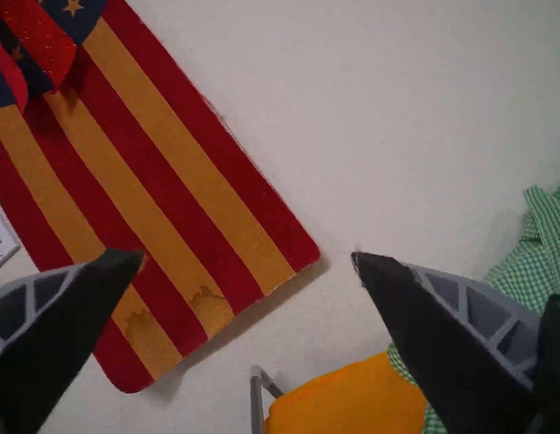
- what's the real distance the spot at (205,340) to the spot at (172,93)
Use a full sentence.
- Measured point to point, the spot at (205,340) and the spot at (172,93) are 34.4 centimeters apart.
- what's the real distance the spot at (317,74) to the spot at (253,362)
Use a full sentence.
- Measured point to point, the spot at (317,74) and the spot at (253,362) are 41.8 centimeters apart.
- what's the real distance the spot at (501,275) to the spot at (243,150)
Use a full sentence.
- Measured point to point, the spot at (501,275) and the spot at (243,150) are 33.5 centimeters apart.
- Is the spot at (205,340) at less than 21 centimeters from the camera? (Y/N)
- N
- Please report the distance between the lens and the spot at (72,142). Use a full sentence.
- The spot at (72,142) has a depth from the camera of 43.4 centimeters.
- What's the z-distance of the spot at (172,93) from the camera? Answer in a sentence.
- The distance between the camera and the spot at (172,93) comes out to 43.7 centimeters.
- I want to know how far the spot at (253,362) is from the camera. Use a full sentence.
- Seen from the camera, the spot at (253,362) lies at a depth of 47.6 centimeters.
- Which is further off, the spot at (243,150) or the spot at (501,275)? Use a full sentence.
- Ranking the spot at (243,150) and the spot at (501,275) by depth, the farther comes out as the spot at (243,150).
